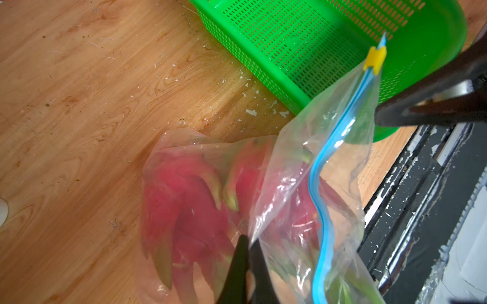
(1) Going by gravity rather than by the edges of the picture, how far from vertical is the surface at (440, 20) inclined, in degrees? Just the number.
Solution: 15
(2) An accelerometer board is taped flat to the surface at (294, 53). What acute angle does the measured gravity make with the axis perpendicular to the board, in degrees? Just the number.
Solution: 1
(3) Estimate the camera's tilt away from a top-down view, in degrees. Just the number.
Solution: 11
